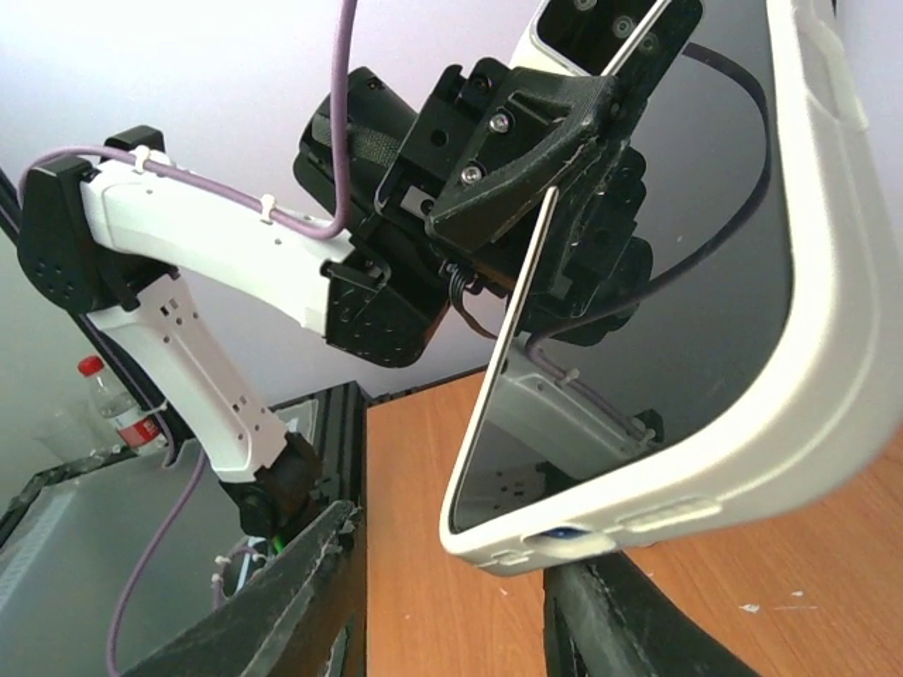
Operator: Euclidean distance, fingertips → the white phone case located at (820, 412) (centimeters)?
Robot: 6.4
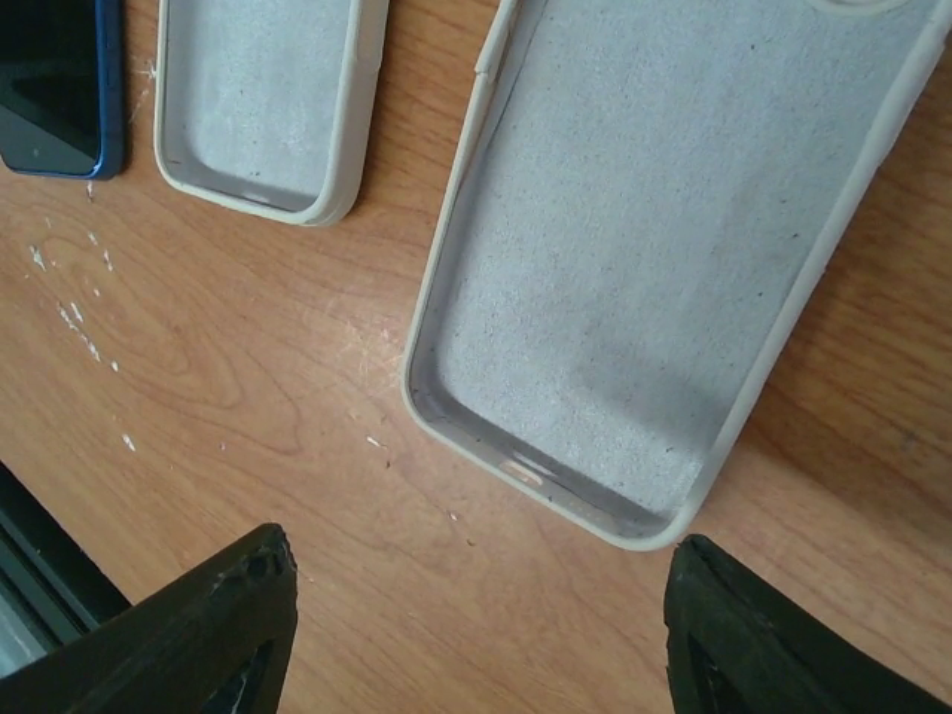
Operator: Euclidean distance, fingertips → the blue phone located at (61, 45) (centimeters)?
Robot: 22.2
